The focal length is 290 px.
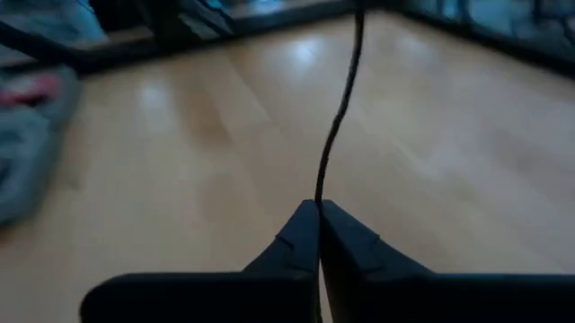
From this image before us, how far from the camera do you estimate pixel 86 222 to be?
8.30 inches

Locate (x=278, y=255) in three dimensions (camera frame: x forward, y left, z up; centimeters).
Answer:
(6.5, 0.3, -2.1)

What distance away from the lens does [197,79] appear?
0.38 metres

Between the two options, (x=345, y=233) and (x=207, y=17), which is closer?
(x=345, y=233)

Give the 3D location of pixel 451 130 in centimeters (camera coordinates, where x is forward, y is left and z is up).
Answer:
(25.7, -14.2, 2.9)

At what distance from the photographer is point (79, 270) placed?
0.18 m

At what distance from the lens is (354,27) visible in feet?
1.55

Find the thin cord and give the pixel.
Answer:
[317,199]

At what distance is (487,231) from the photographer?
181mm

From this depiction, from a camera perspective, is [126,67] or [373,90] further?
[126,67]

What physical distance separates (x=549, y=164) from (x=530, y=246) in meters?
0.09

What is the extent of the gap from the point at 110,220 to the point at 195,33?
0.33 meters

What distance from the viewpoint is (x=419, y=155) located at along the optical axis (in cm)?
23.6

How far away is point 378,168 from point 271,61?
0.24 metres

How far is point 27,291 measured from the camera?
0.17m

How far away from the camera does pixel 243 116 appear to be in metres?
0.30

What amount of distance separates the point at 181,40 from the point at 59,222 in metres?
0.32

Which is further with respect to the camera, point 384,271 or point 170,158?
point 170,158
